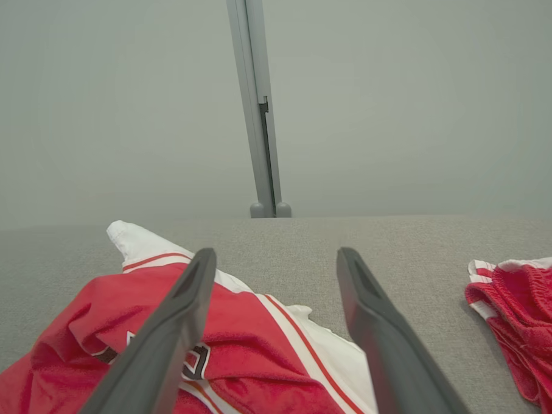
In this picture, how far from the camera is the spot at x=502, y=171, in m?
The camera is 0.677 m from the spot at x=502, y=171.
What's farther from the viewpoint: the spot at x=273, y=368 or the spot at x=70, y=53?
It's the spot at x=70, y=53.
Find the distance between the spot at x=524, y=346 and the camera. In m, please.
Depth: 0.205 m.
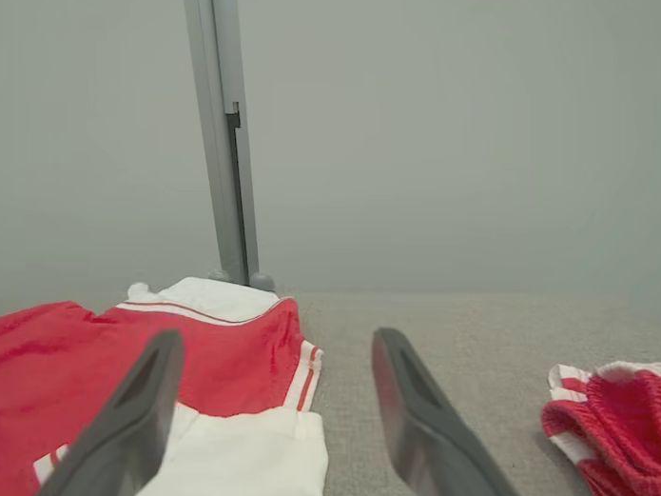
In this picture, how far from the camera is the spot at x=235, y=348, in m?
The camera is 0.305 m from the spot at x=235, y=348.
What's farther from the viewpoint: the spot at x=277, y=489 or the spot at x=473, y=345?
It's the spot at x=473, y=345.
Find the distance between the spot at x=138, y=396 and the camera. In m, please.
Depth: 0.078 m.
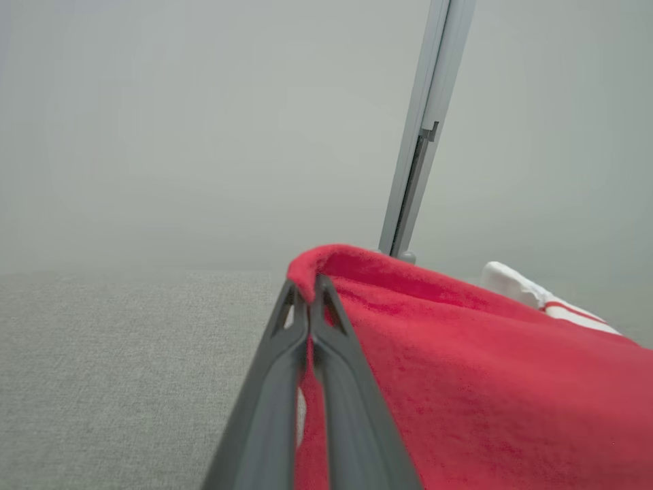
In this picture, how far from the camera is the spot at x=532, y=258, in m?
The camera is 0.773 m from the spot at x=532, y=258.
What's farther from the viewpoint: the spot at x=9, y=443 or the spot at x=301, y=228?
It's the spot at x=301, y=228.
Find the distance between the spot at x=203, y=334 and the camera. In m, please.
Depth: 0.260 m.
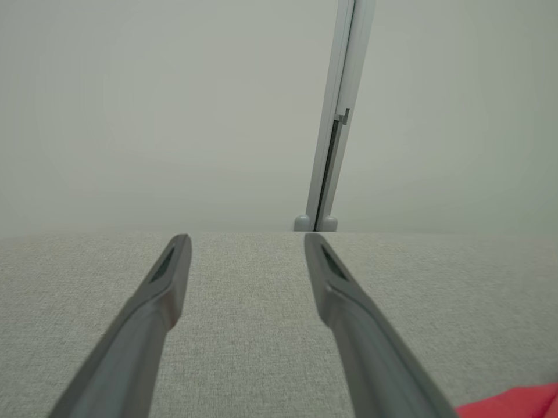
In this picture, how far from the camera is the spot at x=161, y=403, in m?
The camera is 0.166 m from the spot at x=161, y=403.
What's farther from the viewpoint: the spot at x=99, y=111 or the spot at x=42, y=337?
It's the spot at x=99, y=111.
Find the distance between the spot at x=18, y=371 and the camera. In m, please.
Depth: 0.171 m.
